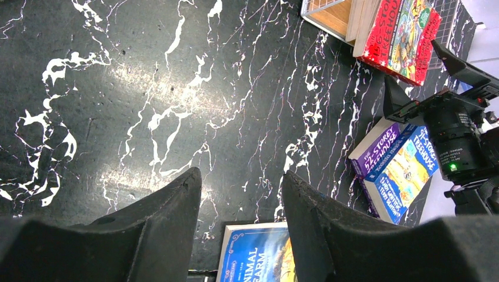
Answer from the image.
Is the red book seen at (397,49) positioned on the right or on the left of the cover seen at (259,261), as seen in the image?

Right

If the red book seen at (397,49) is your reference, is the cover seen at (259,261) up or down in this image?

Down

